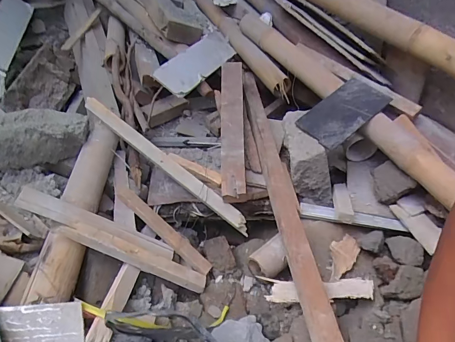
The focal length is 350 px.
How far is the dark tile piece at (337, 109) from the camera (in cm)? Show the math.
Edge pixels: (312, 137), (372, 87)
Physical span ≈ 17.1 cm
Span in the image = √((372 − 312)² + (137 − 87)²) = 78 px
Distance from the camera = focal length × physical span ÷ span in the image = 350 × 17.1 ÷ 78 = 76.7 cm
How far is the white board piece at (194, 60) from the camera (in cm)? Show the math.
Edge pixels: (164, 87), (224, 37)
Physical span ≈ 22.3 cm
Span in the image = √((224 − 164)² + (87 − 37)²) = 78 px
Distance from the camera = focal length × physical span ÷ span in the image = 350 × 22.3 ÷ 78 = 100.1 cm
